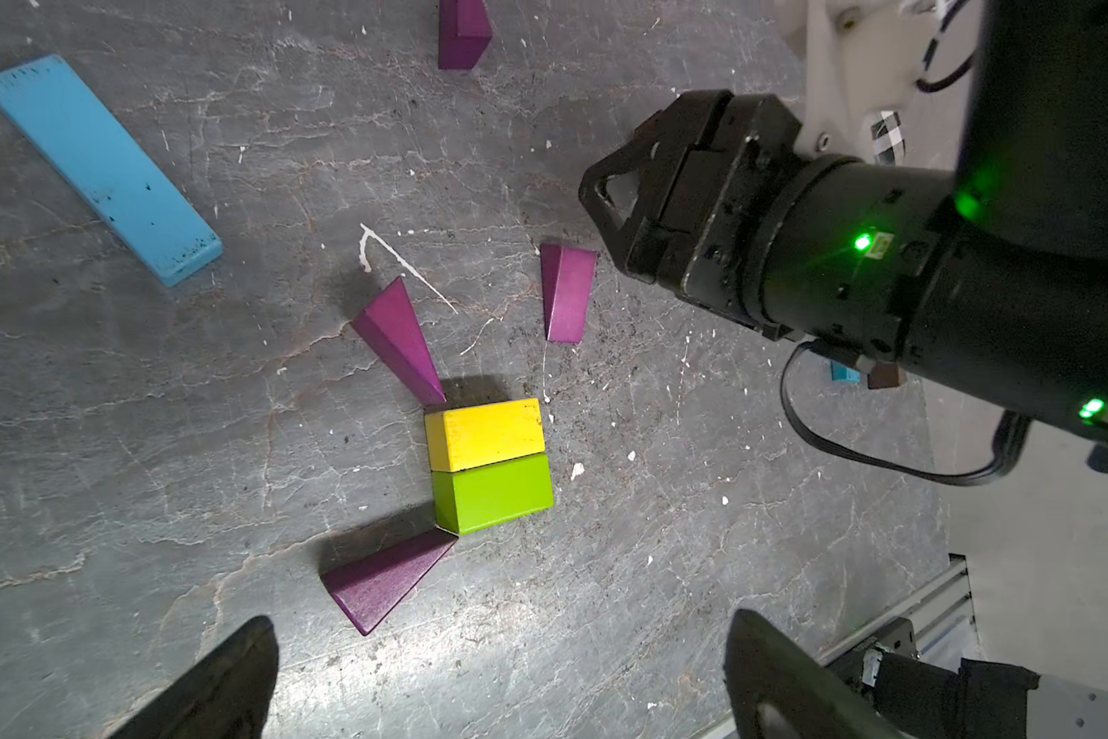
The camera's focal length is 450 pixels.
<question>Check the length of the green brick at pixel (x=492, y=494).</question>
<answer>~2.6 inches</answer>
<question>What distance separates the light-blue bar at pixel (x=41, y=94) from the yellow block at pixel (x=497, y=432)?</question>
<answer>~9.0 inches</answer>
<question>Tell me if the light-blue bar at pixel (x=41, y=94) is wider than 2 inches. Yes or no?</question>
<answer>no</answer>
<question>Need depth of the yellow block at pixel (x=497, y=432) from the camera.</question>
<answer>~9.6 inches</answer>
